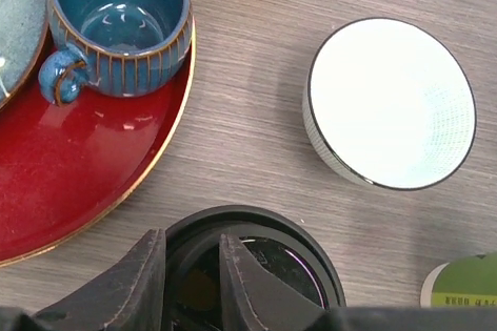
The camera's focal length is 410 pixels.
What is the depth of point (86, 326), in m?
0.069
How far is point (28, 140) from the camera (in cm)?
26.4
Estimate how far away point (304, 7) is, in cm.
32.0
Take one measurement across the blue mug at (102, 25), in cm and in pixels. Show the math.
True size ≈ 7.9 cm
Edges: (50, 25), (191, 25)
Apparent size = 191 - 50 = 141 px
